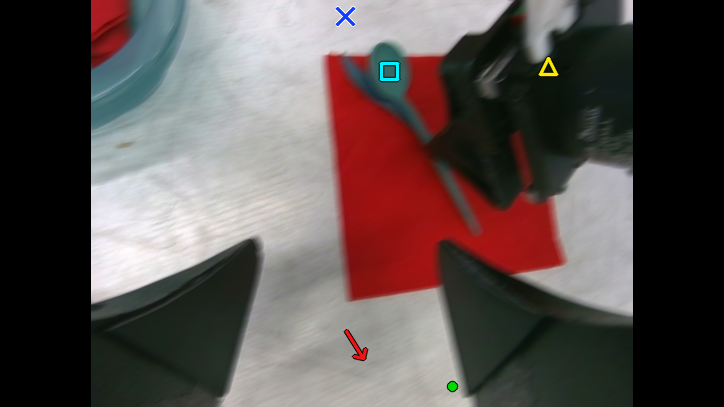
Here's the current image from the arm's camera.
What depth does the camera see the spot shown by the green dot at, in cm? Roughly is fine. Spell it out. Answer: twenty-seven centimetres
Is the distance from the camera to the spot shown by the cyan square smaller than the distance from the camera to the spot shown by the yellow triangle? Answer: no
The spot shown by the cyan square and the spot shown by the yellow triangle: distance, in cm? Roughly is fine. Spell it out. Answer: seventeen centimetres
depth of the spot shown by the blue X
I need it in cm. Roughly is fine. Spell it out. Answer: twenty-eight centimetres
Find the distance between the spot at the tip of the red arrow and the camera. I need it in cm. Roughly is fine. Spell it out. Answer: twenty-six centimetres
